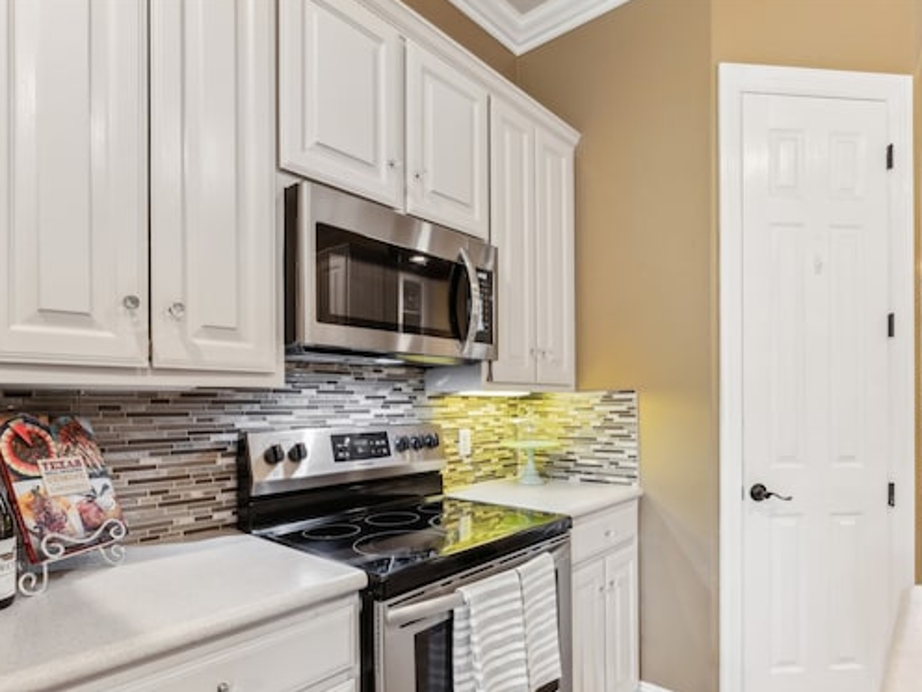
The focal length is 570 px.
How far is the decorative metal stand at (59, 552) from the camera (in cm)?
119.7
